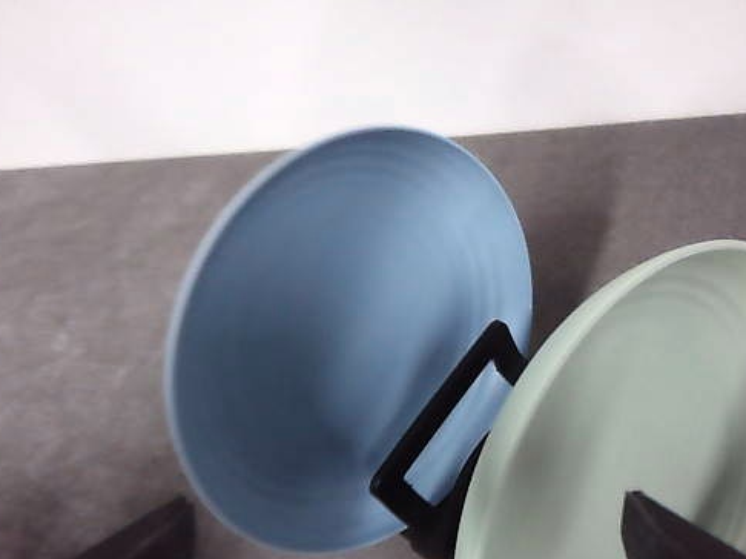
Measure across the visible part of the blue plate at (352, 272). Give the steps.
True span ≈ 19.5 cm
Edge pixels: (213, 511), (463, 149)
Apparent span = sqrt((463 - 213)^2 + (511 - 149)^2) = 440 px
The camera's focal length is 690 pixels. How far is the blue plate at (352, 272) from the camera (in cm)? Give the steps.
Depth = focal length * true span / apparent span = 690 * 19.5 / 440 = 30.6 cm
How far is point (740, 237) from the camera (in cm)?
41.5
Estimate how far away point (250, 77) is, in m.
0.555
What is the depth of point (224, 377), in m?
0.289
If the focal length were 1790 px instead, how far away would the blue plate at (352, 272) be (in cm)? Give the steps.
Depth = focal length * true span / apparent span = 1790 * 19.5 / 440 = 79.3 cm
